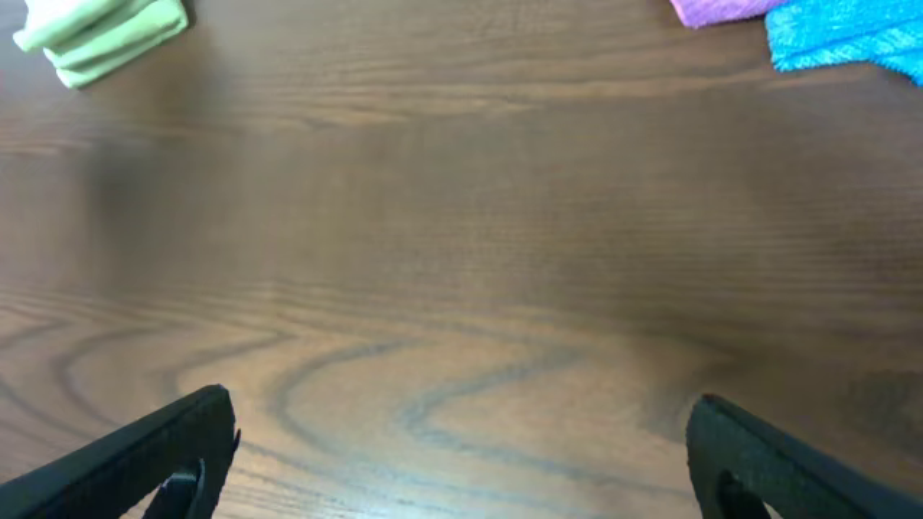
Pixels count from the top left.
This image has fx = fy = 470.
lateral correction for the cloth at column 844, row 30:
Right
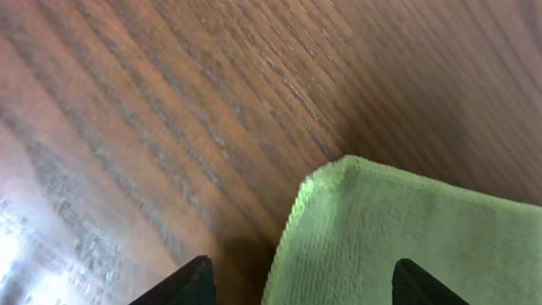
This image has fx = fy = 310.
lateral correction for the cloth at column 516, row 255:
Right
